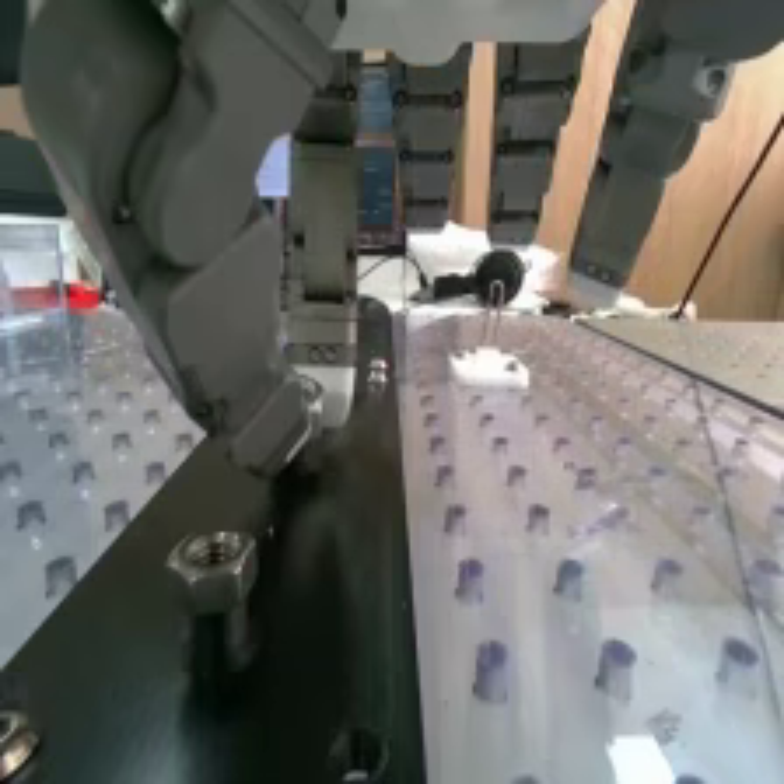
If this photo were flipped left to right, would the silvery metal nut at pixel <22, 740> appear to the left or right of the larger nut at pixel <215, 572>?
right
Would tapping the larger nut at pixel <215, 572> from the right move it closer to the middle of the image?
no
